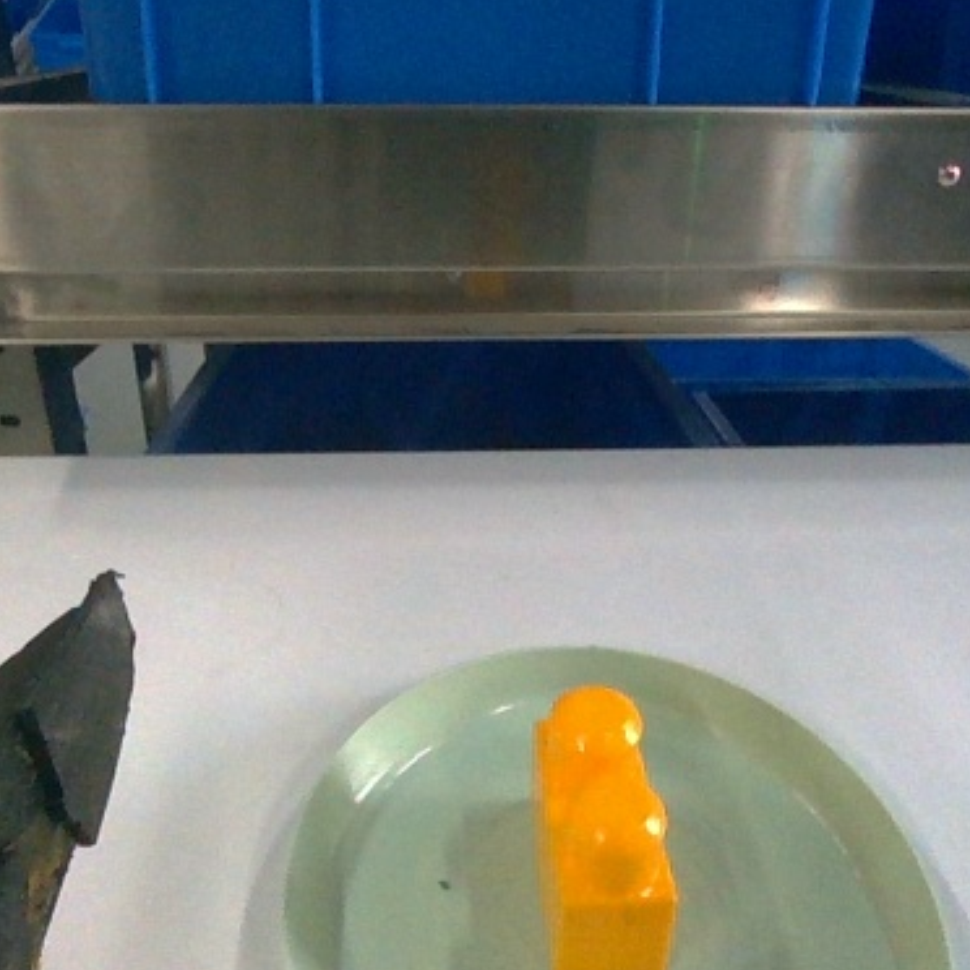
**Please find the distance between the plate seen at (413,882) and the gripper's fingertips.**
Around 238 mm.

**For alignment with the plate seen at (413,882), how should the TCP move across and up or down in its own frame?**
22 mm to the left, 205 mm down.

